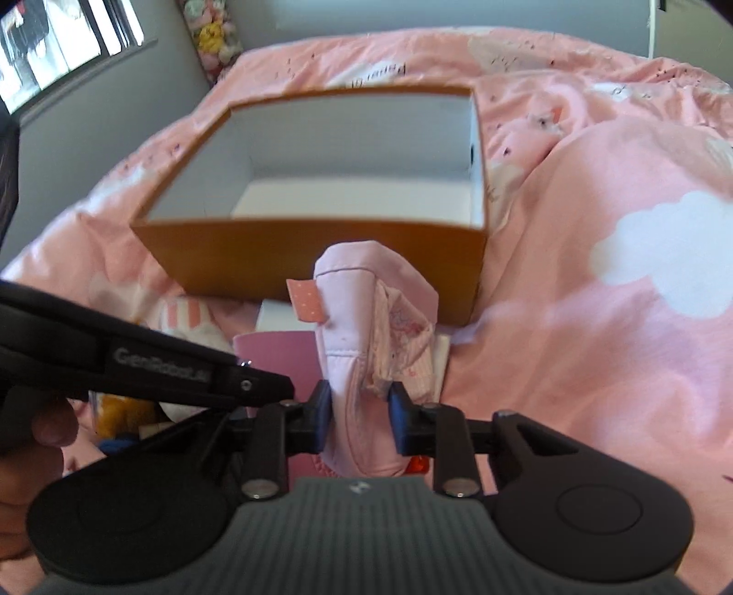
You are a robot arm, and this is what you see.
From the camera's viewpoint, the closer of the spot at 246,164 and the spot at 550,366 is the spot at 550,366.
The camera's distance to the spot at 199,248 comes out to 0.24 m.
In the comparison between the spot at 393,43 and the spot at 458,321, the closer to the camera is the spot at 458,321.
Straight-line distance, the spot at 550,366 to the spot at 474,256: 0.08 m.
From the viewpoint of this photo, the spot at 474,256 is 0.18 m away.
